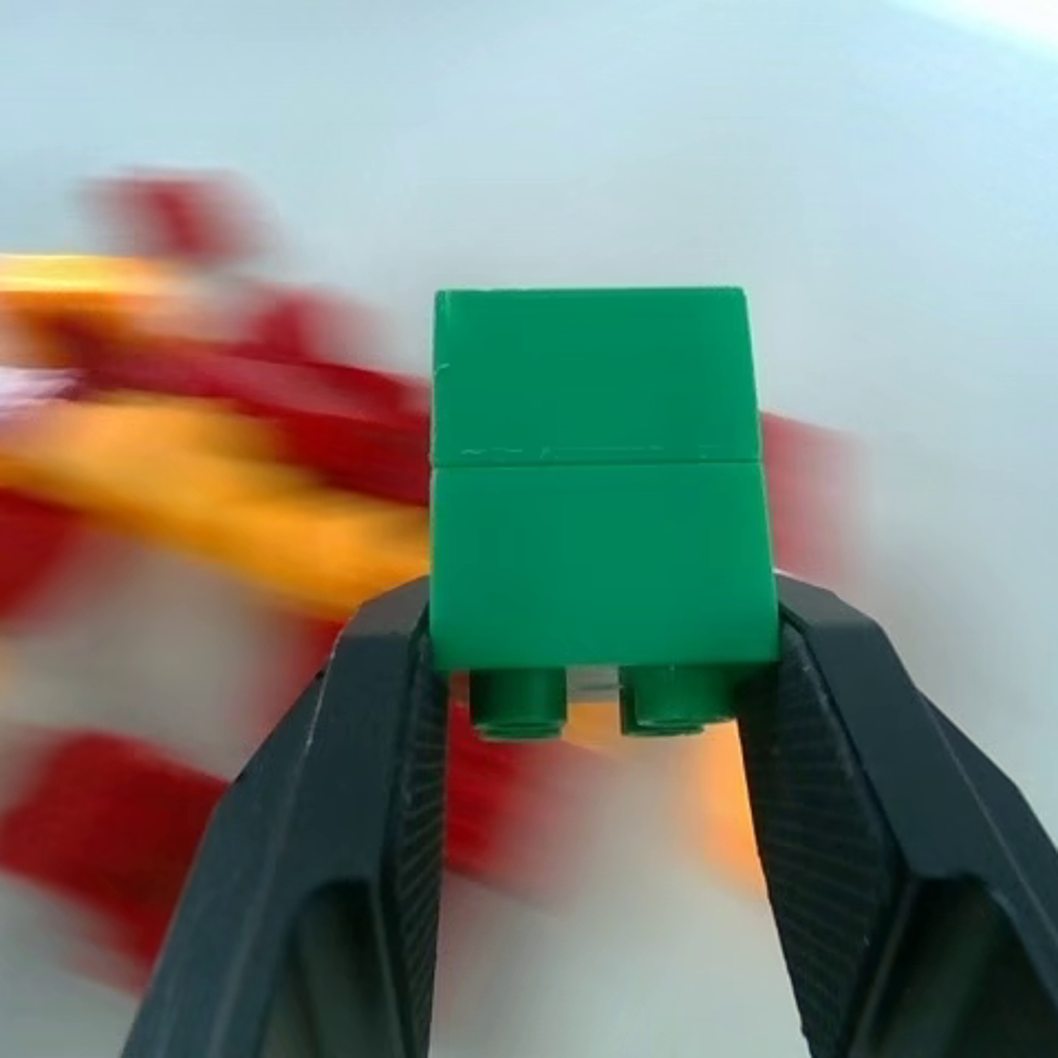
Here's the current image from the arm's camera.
The longest side of the green block near (549, 375) is approximately 1.3 inches.
From the lens, the green block near (549, 375) is about 3.5 inches away.
